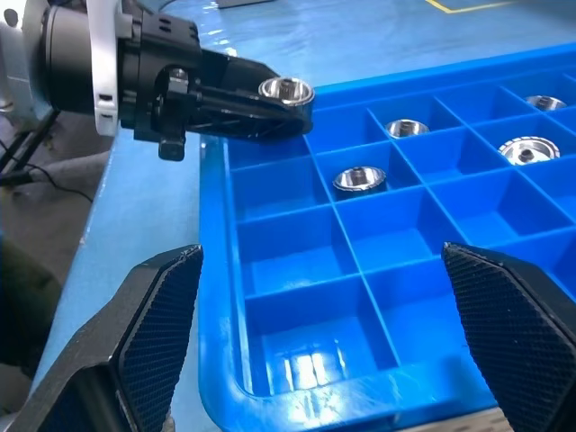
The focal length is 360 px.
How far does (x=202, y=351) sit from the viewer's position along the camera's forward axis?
0.397 ft

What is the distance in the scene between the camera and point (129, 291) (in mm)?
72

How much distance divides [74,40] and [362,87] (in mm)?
172

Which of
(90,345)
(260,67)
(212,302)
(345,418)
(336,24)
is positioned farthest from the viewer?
(336,24)

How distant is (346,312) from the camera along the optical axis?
0.181m

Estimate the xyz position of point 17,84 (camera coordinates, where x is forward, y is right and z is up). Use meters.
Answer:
(0.150, -0.114, 0.056)

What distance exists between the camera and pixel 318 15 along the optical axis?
0.597 meters

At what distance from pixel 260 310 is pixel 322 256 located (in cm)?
6.2

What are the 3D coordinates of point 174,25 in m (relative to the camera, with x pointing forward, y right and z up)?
(0.172, -0.053, 0.093)

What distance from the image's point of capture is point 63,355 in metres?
0.060

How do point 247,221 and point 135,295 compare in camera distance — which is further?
point 247,221

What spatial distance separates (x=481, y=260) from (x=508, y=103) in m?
0.221

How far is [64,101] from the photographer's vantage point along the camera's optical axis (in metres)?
0.168

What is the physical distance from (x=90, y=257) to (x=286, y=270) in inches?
5.81

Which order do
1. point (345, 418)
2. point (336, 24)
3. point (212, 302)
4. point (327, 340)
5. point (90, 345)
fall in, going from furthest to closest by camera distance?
point (336, 24) > point (327, 340) > point (212, 302) > point (345, 418) > point (90, 345)

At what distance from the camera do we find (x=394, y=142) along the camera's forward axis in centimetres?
22.7

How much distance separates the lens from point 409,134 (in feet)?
0.832

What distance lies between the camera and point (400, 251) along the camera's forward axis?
20.9cm

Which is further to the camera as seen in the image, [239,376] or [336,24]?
[336,24]

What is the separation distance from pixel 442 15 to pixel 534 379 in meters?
0.593

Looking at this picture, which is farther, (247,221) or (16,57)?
(247,221)

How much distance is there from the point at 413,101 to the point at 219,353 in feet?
0.719

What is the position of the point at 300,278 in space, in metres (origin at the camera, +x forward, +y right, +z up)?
(0.205, 0.009, -0.036)
